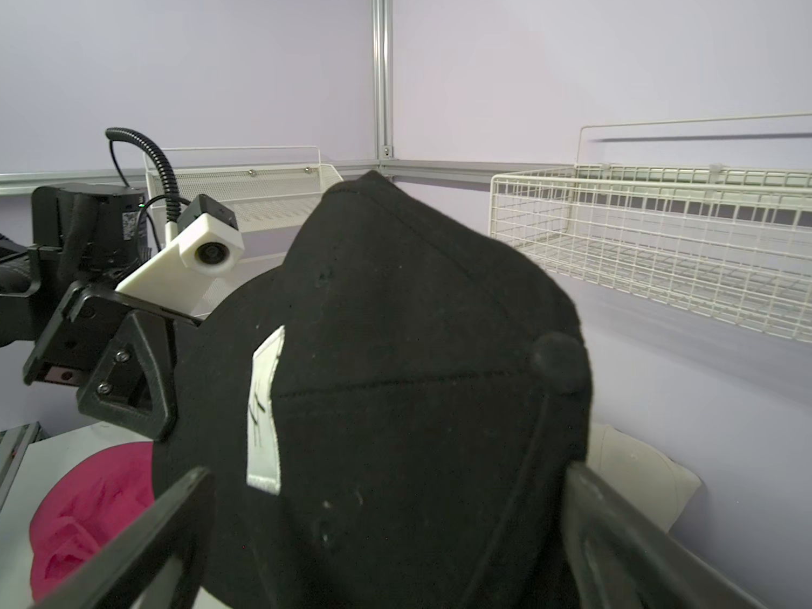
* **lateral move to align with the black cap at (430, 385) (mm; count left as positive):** -12
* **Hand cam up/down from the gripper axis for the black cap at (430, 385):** up
